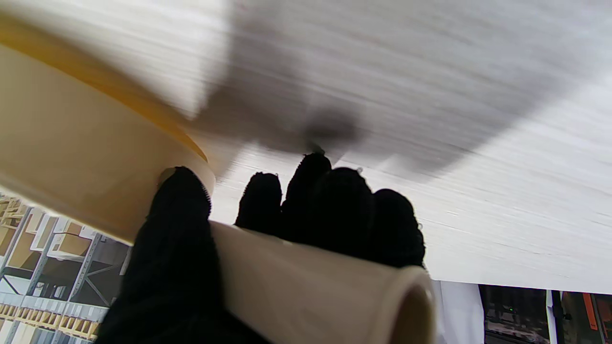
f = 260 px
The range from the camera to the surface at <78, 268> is 659 millimeters.
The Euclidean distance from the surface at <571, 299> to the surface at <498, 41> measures 1283 millimeters.
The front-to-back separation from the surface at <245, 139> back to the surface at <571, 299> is 736 millimeters.
